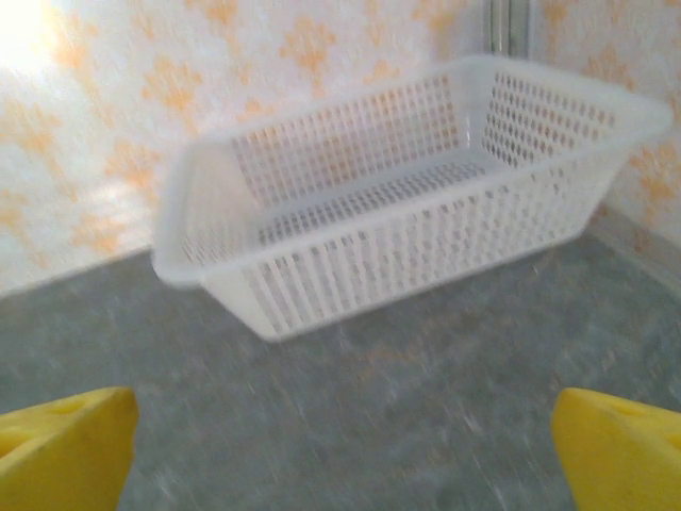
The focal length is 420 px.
(1) Is the distance from the camera to the basket at x=394, y=213 smaller than the distance from the camera to pixel x=619, y=438?
Solution: no
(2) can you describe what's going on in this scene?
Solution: an empty white plastic basket with lots of holes sits on a dark grey surface, up near a patterned wall. two yellow gripper fingers poke in from the lower left and lower right, and they aren't holding anything.
(3) I'd like the distance from the camera to pixel x=29, y=309. Measure in cm.
Solution: 43.9 centimetres
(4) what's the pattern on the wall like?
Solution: it has orange floral-looking motifs scattered over a pale background.
(5) Along the viewing direction, how far away is pixel x=398, y=350? Measure in cm.
Solution: 29.1 centimetres
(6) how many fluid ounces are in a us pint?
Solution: 16 fluid ounces
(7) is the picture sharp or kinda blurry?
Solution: it's a bit soft and blurry overall, with a washed-out bright patch in the upper left.
